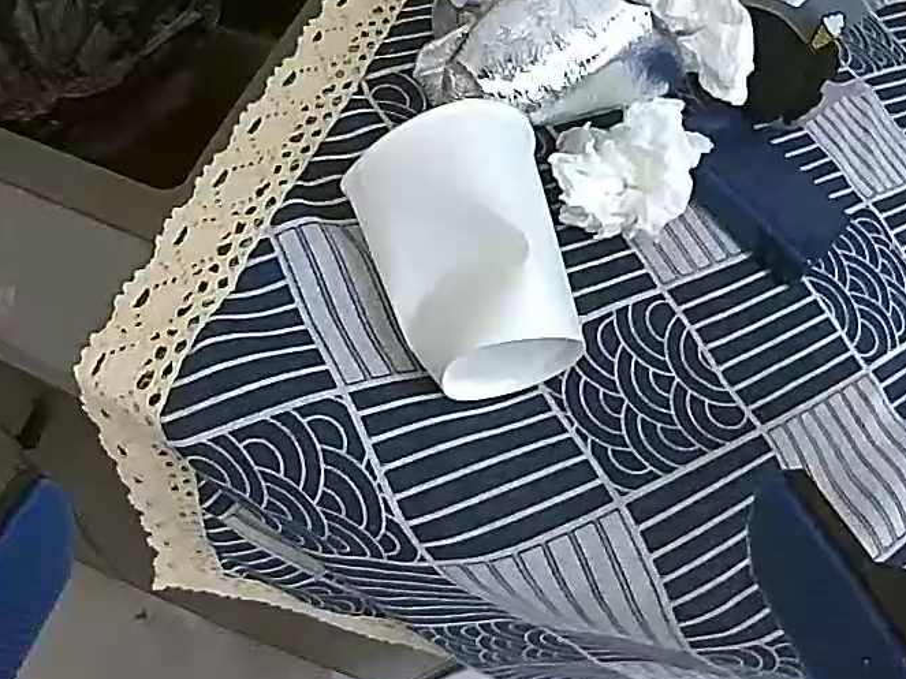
### If a level laser beam moves upward across the image from its bottom, which of the white plastic cup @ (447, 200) or the silver foil wrapper does it cross first?
A. the white plastic cup B. the silver foil wrapper
A

### With y pointing up, when moving the mouse from the silver foil wrapper to the white plastic cup, is the vertical offset positive or negative?
A. negative B. positive
A

